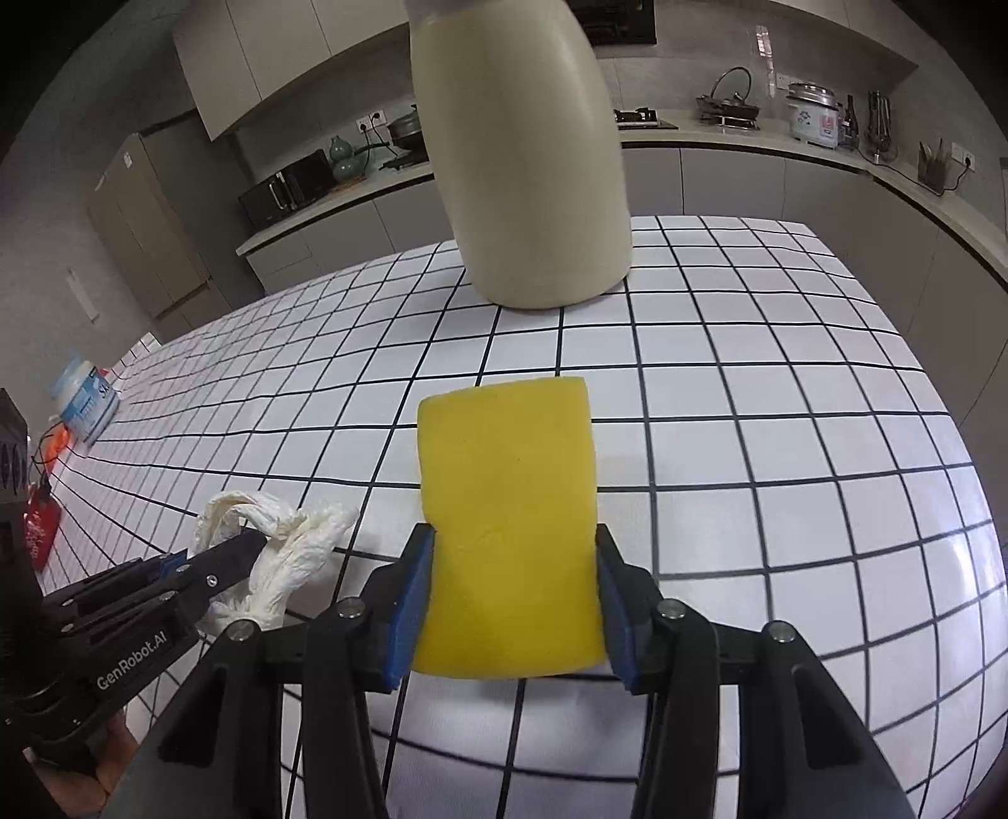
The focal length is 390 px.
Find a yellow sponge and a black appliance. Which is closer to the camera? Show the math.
Yellow sponge: pixel (505, 453), depth ≈ 11.2 cm
Black appliance: pixel (306, 180), depth ≈ 143.0 cm
Depths: 11.2 < 143.0
Closer to the camera: yellow sponge
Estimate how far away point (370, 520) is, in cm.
17.6
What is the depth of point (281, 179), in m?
1.348
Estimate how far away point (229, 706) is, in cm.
4.0
